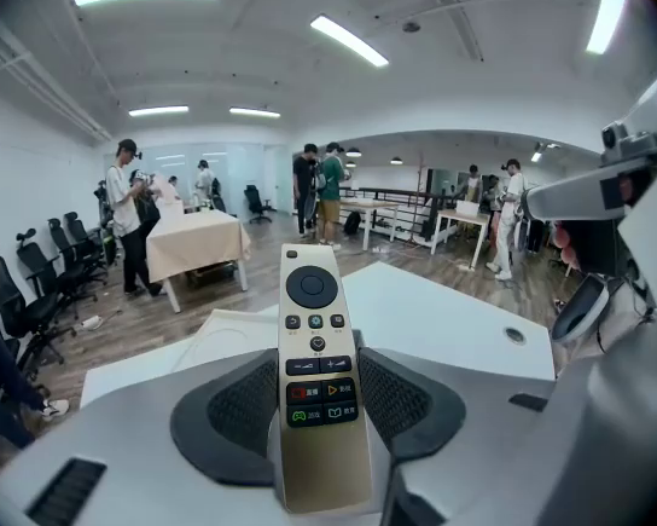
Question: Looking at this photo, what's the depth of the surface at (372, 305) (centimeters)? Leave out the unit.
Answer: 44.4

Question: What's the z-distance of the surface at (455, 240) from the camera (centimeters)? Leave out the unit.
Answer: 373.1

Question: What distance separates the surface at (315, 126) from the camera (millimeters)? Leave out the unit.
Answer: 4409

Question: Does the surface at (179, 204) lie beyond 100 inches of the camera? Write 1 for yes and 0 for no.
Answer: 0

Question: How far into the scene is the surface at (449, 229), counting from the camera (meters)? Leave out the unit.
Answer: 3.874

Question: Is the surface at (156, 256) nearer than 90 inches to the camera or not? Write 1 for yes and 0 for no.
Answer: 1

